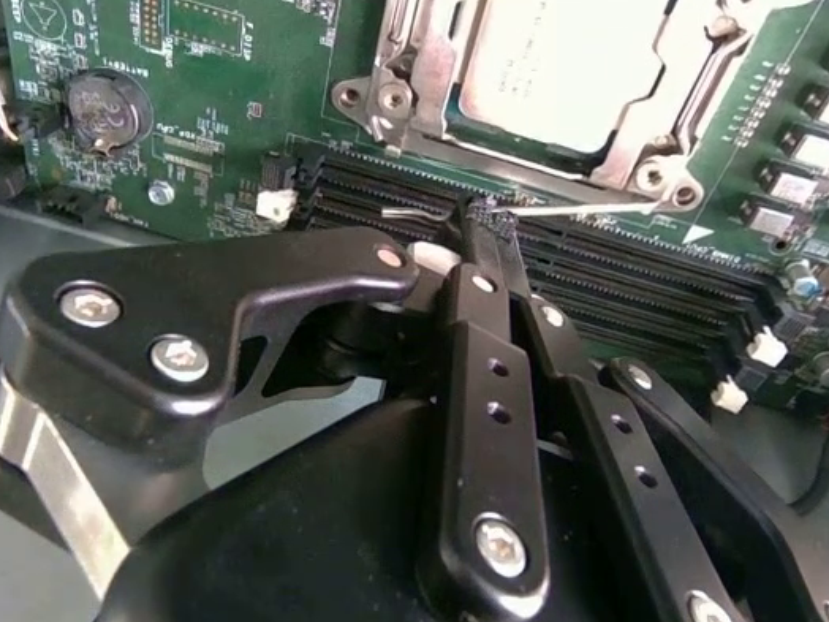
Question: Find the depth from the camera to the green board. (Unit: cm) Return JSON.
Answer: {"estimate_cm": 16.3}

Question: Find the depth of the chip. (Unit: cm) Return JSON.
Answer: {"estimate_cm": 14.3}

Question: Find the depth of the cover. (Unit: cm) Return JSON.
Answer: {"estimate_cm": 14.9}

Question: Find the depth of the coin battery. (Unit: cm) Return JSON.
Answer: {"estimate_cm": 17.2}

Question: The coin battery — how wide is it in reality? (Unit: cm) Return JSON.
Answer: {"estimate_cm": 2.3}

